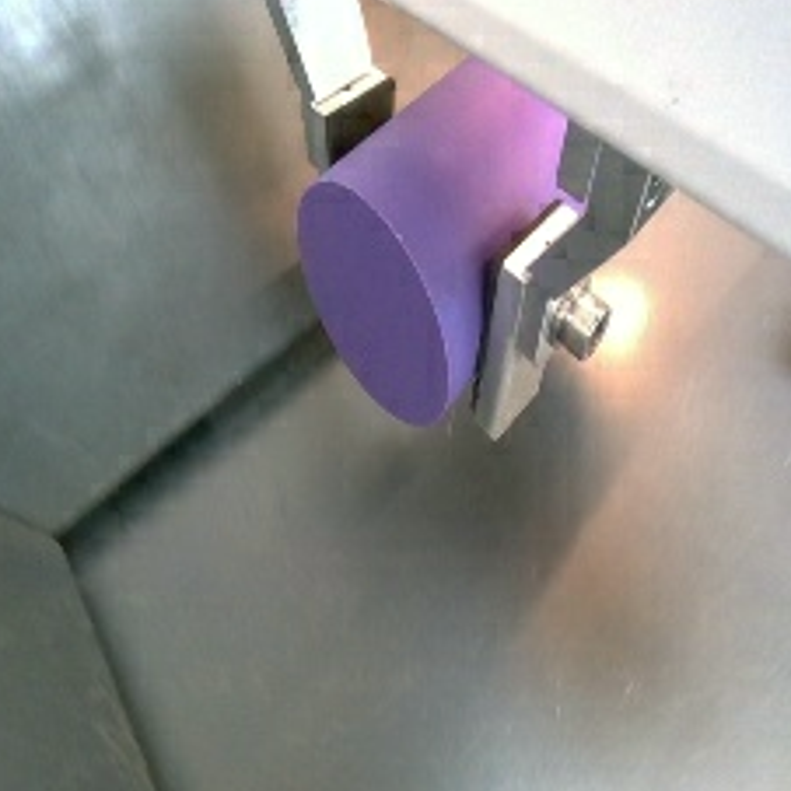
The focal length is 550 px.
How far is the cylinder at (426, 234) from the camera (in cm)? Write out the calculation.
Real size ~ 4.2 cm
Edges: (315, 182), (489, 263)
Size in pixels = sqrt((489 - 315)**2 + (263 - 182)**2) = 192 px
Depth = focal length * real size / size in pixels = 550 * 4.2 / 192 = 12.0 cm
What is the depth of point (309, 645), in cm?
14.9
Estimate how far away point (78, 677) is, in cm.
13.5
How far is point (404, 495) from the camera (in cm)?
16.9
